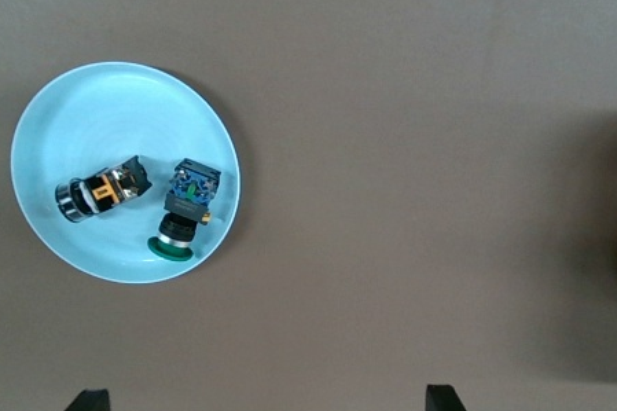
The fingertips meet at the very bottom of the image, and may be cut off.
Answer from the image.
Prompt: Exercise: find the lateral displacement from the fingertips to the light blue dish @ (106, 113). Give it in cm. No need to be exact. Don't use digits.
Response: left fifteen centimetres

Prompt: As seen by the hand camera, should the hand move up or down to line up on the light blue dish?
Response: up

